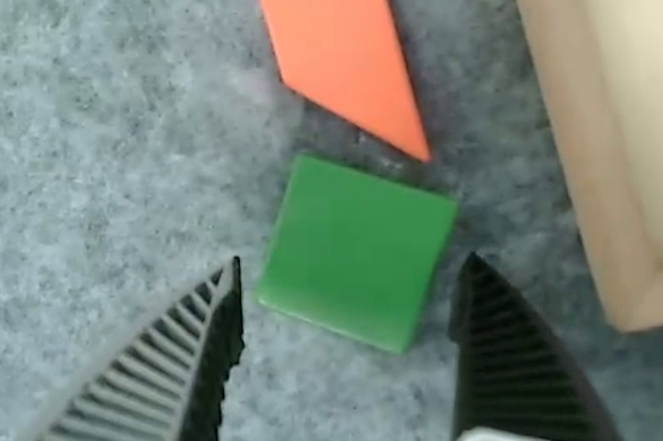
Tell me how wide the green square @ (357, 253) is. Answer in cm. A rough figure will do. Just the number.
3
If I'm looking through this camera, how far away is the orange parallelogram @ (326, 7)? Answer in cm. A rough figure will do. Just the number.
12
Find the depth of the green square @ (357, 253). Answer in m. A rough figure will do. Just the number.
0.13
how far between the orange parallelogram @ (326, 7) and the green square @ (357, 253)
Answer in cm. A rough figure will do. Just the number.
5
